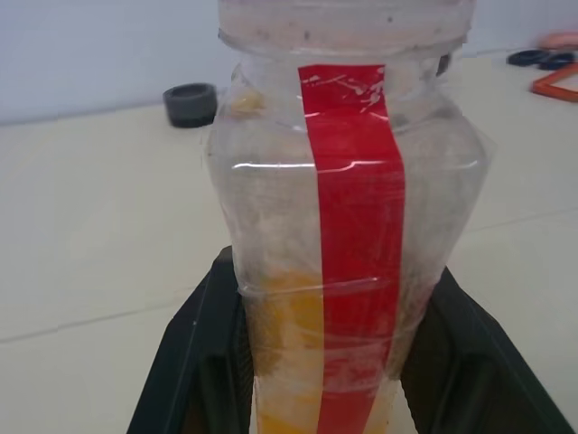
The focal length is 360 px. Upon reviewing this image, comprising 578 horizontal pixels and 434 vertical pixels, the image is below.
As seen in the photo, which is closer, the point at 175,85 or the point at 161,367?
the point at 161,367

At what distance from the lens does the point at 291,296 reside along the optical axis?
0.061 metres

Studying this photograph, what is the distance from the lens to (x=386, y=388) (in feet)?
0.230

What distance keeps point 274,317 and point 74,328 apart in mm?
190

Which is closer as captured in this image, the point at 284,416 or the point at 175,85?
the point at 284,416

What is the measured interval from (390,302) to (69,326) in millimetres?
209

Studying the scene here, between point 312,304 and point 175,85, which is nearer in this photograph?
point 312,304

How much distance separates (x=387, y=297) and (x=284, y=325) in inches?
0.73

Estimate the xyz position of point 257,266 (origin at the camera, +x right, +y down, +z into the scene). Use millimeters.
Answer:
(-5, 9, 62)

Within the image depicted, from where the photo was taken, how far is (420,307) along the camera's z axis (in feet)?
0.211

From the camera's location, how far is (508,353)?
0.061m

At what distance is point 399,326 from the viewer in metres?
0.064

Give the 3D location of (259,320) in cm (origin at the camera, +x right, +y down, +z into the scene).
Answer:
(-0.5, 1.9, 6.6)

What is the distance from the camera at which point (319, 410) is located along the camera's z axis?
0.069 metres

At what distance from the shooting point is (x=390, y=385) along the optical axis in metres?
0.071

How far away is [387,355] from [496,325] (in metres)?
0.020

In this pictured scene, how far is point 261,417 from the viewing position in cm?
7.6

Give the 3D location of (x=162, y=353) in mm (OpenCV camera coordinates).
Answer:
(-21, 23, 59)

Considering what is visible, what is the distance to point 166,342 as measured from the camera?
60 mm

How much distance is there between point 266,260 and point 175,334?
0.065 feet
